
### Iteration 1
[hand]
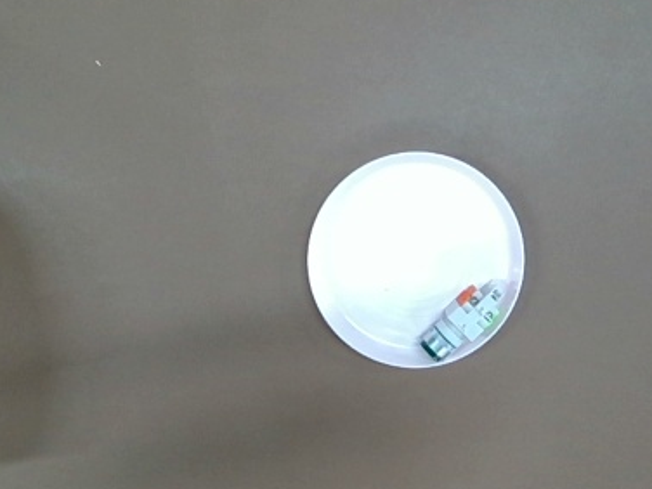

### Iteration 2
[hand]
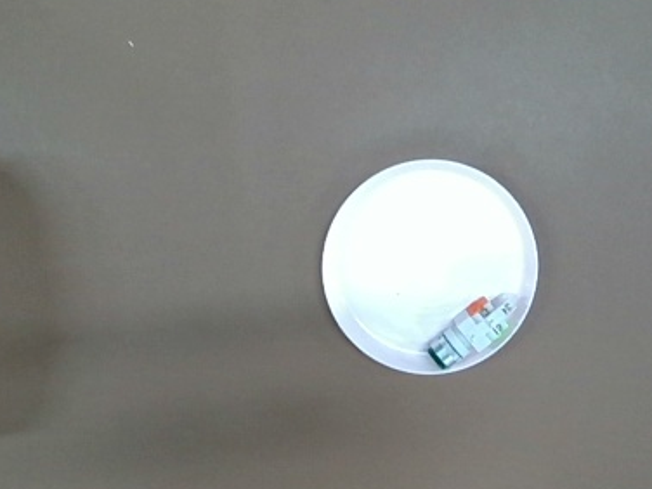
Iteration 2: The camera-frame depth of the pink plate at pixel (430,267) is 0.592 metres.
